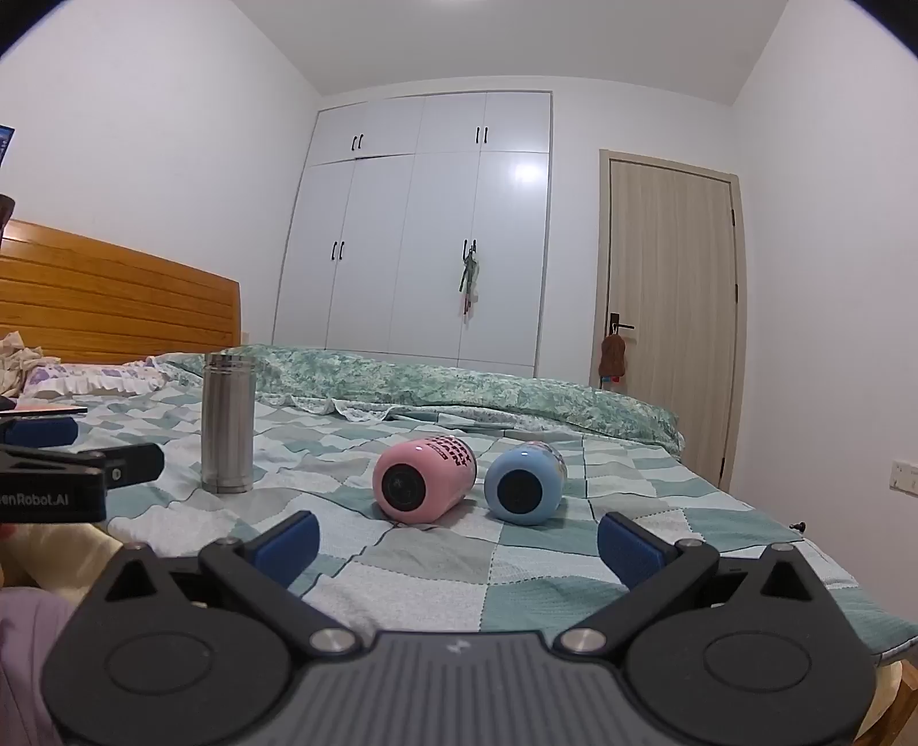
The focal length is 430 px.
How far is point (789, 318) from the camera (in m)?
1.57
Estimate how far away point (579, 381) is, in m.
2.21
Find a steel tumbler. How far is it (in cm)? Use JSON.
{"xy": [228, 412], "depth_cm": 38.9}
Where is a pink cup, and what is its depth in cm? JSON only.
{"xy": [419, 477], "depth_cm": 37.7}
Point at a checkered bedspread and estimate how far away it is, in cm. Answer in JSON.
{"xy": [470, 571], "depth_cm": 28.2}
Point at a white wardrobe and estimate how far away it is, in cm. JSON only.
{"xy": [406, 182], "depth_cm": 235.6}
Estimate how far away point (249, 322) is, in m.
2.32
